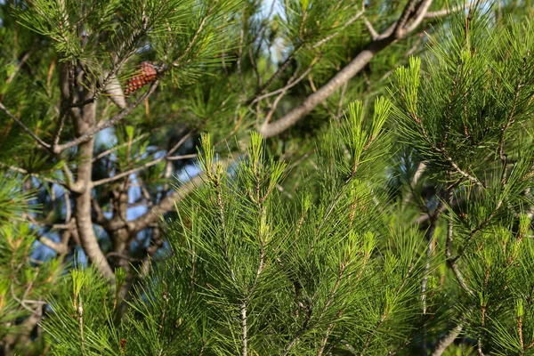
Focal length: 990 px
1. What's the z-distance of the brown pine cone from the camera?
I'd say 1.84 meters.
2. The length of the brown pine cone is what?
It measures roughly 0.07 meters.
